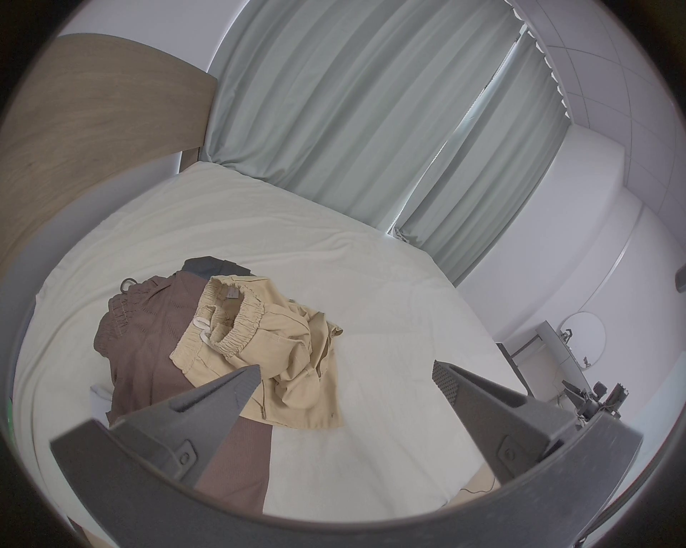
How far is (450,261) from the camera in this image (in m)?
1.850

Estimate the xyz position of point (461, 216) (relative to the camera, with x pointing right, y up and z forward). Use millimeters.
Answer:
(1114, 542, 1510)

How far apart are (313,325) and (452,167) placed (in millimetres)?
1516

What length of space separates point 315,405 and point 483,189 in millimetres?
1970

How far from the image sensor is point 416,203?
1.355 metres

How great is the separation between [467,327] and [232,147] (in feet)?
5.507

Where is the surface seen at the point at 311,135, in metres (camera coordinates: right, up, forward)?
(-0.181, 0.813, 0.917)

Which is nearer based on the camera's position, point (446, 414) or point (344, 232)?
point (446, 414)

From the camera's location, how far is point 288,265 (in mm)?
549

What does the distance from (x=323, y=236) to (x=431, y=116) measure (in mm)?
1101

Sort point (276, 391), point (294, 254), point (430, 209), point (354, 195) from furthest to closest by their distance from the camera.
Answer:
1. point (430, 209)
2. point (354, 195)
3. point (294, 254)
4. point (276, 391)

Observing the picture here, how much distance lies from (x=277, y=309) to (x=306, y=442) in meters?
0.232

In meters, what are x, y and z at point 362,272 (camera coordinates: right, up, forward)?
(0.079, 0.010, 0.755)

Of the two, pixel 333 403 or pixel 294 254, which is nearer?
pixel 333 403

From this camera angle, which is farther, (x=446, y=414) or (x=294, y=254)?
(x=294, y=254)

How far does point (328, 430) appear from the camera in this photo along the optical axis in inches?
10.55

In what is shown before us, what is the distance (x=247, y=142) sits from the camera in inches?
33.24

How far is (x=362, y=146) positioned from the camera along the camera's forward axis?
100.9 centimetres

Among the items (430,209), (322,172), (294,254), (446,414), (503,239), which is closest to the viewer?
(446,414)

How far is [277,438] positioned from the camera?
223 millimetres

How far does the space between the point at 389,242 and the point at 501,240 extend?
1547 mm

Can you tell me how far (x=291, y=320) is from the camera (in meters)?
0.241

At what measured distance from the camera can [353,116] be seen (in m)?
0.874
